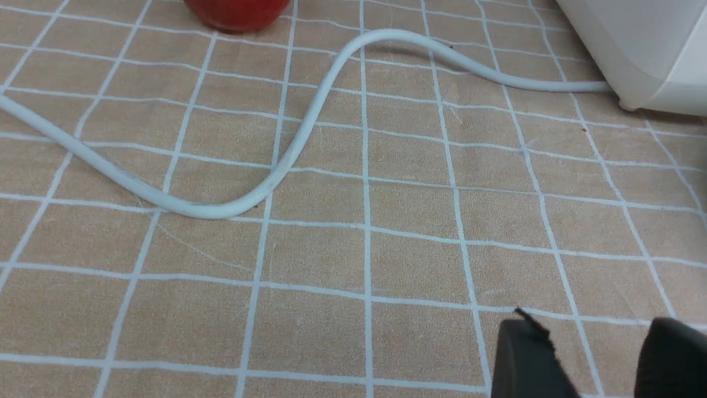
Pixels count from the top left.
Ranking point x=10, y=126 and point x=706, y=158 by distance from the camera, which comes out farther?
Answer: point x=706, y=158
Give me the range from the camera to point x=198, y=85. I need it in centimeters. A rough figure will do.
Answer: 30
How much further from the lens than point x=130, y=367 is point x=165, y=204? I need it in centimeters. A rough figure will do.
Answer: 5
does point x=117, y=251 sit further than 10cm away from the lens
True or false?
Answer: True.
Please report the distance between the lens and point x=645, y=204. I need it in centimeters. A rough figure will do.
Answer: 32
